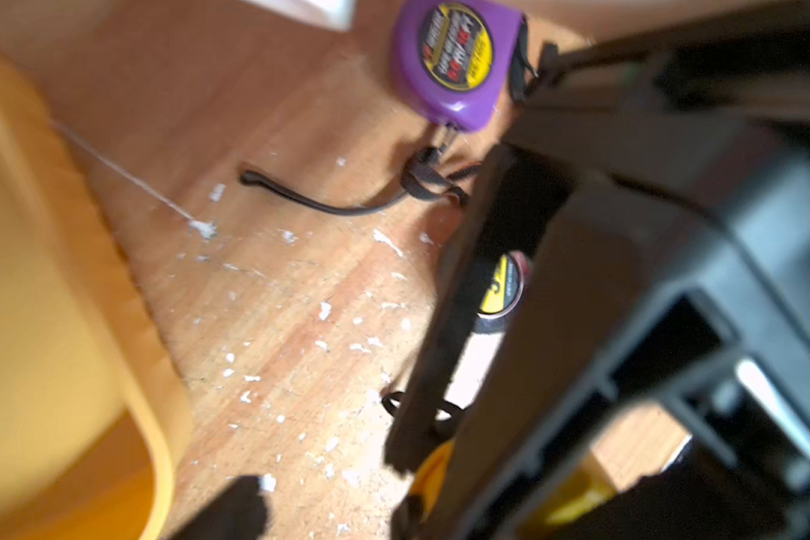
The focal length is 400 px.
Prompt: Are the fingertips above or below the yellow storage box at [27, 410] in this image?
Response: Below.

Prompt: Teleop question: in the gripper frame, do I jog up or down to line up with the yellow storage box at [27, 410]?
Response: Down.

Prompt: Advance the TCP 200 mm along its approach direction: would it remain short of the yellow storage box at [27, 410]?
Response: No.

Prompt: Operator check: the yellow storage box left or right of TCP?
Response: left

